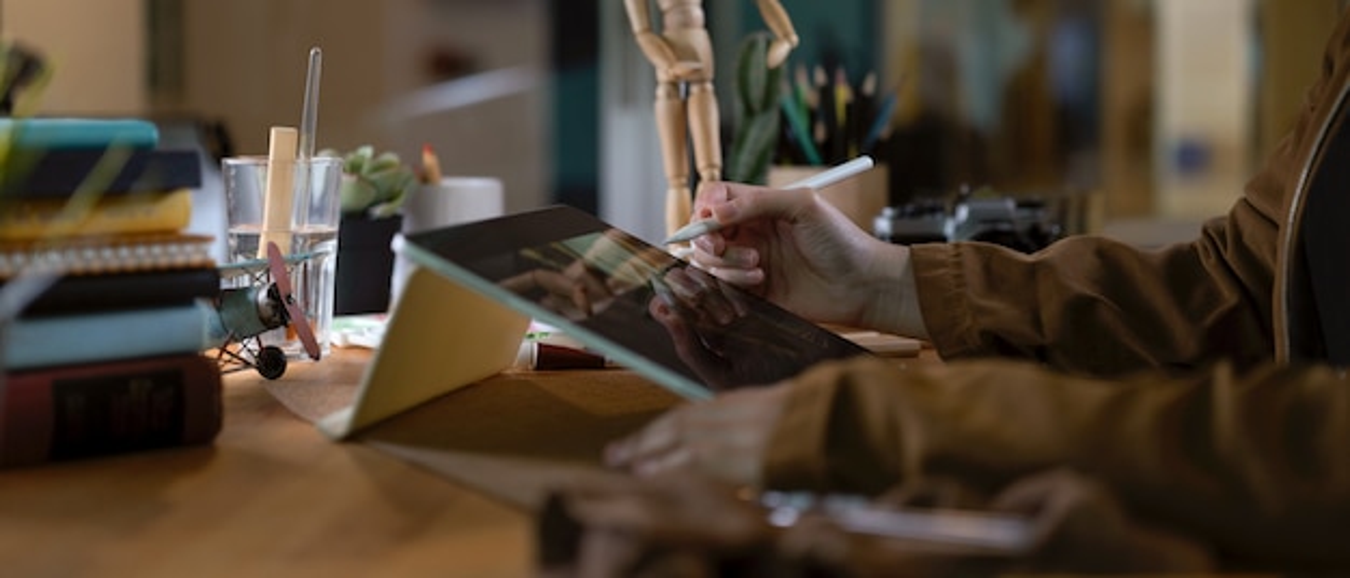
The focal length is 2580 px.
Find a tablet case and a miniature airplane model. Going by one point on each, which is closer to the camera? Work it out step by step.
Tablet case: at (430, 350), depth ≈ 134.9 cm
Miniature airplane model: at (259, 315), depth ≈ 152.7 cm
Depths: 134.9 < 152.7
Closer to the camera: tablet case
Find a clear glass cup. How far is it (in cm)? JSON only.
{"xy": [292, 242], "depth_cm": 163.3}
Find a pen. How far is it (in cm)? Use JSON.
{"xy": [807, 182], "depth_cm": 161.8}
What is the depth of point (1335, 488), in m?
1.085
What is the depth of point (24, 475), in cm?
122.8
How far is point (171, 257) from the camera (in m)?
1.277
